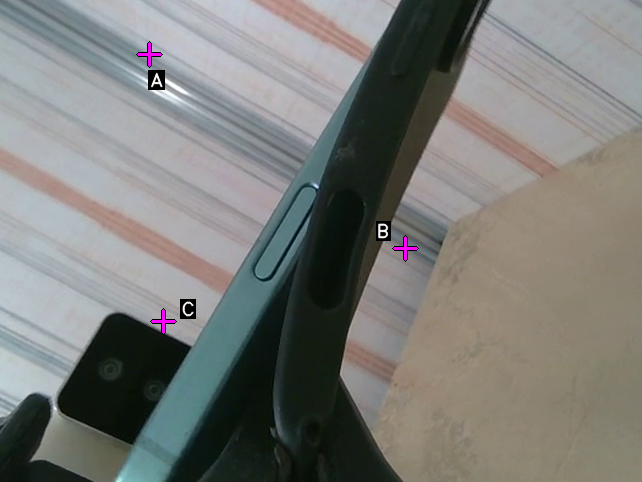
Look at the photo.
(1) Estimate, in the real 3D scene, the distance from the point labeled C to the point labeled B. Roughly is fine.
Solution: Roughly 45 centimetres in a straight line.
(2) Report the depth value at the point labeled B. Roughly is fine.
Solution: The camera is 90 centimetres from the point labeled B.
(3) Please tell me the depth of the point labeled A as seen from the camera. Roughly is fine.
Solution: It's 80 centimetres away.
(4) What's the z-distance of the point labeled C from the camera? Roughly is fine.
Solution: Somewhere near 74 centimetres.
